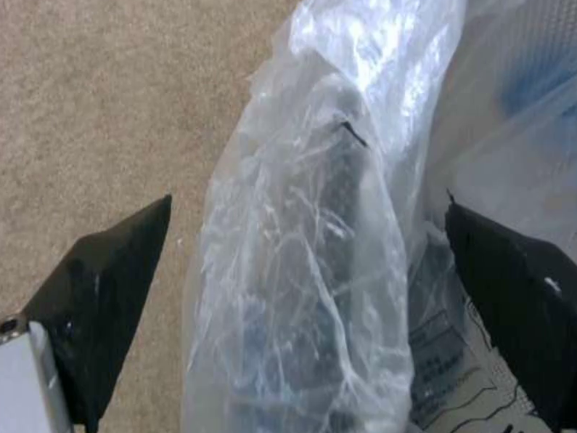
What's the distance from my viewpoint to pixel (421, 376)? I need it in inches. It's about 12.8 inches away.
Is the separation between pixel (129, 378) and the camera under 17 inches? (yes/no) yes
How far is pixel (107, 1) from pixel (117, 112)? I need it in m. I'd say 0.089 metres.
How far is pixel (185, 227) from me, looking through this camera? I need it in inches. It's 12.9 inches away.
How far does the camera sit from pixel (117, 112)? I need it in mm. Approximately 335 millimetres.
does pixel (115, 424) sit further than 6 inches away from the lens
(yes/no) yes
